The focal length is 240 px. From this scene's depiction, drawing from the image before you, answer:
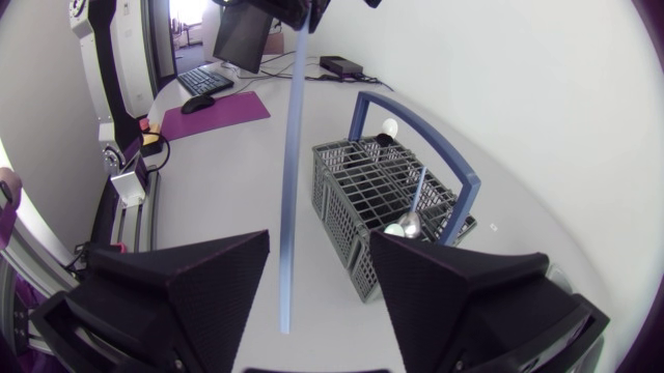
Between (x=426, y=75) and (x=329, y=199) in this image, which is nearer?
(x=329, y=199)

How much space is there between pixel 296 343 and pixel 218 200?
0.950ft

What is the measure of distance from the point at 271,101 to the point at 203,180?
1.397 feet

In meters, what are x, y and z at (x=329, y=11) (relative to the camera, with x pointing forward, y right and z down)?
(1.205, 0.042, -1.005)

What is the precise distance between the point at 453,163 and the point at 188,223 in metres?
0.409

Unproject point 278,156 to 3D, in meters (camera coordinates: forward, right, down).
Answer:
(0.527, -0.099, -0.040)

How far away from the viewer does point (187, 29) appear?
3.624 metres

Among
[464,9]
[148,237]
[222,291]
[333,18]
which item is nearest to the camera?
[222,291]

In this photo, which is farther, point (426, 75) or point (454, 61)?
point (426, 75)

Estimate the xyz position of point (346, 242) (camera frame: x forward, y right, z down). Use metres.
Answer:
(0.306, 0.031, 0.092)

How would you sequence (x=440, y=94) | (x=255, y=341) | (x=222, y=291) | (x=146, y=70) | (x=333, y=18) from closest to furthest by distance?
1. (x=222, y=291)
2. (x=255, y=341)
3. (x=440, y=94)
4. (x=333, y=18)
5. (x=146, y=70)

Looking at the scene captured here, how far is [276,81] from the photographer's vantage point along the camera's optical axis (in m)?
0.942

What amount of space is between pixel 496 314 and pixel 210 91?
3.174 feet

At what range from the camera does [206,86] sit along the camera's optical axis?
2.742ft

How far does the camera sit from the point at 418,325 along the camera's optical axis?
2.51 inches

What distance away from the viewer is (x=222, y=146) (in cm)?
54.7

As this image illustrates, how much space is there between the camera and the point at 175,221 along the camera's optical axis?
36.5 centimetres

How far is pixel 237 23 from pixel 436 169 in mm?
1087

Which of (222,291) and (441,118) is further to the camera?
(441,118)

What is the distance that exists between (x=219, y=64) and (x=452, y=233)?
1410 millimetres

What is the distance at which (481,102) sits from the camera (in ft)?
1.962

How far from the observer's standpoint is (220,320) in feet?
0.205

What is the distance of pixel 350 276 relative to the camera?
1.031 ft
